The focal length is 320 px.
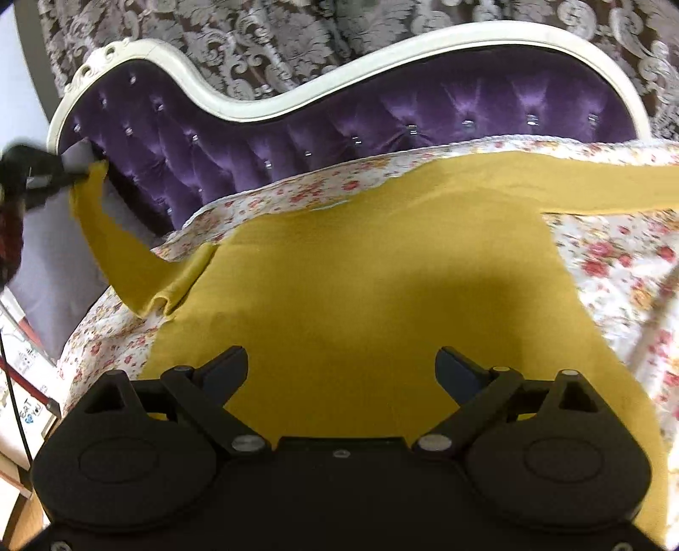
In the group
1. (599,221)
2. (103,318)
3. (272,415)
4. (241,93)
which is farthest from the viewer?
(241,93)

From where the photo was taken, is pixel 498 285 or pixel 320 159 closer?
pixel 498 285

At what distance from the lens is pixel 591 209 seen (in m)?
0.24

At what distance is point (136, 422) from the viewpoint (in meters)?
0.05

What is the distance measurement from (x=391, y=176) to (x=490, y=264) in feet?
0.81

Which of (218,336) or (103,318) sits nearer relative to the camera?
(218,336)

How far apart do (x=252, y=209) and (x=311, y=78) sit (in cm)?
27.2

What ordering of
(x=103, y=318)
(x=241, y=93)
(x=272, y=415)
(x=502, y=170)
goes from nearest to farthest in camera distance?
(x=272, y=415) < (x=502, y=170) < (x=103, y=318) < (x=241, y=93)

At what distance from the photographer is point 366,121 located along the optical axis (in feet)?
1.52

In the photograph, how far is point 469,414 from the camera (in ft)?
0.21

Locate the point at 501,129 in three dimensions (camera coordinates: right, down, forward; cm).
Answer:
(23.1, -21.6, 38.3)

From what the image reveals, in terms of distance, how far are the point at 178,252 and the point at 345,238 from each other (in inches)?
14.00

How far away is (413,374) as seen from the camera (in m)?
0.19

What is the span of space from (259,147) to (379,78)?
0.28 meters

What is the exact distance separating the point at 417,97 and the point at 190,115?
19.38 inches

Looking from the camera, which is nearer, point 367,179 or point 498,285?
point 498,285

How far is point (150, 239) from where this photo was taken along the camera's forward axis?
1.989ft

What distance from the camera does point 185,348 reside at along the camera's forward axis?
274 millimetres

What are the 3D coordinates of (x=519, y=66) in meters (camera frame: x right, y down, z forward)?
(0.250, -0.300, 0.321)

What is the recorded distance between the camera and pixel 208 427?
60mm

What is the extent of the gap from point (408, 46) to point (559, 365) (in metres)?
0.48

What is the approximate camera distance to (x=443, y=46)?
0.37 metres

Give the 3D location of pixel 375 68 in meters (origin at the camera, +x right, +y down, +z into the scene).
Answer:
(0.053, -0.339, 0.429)
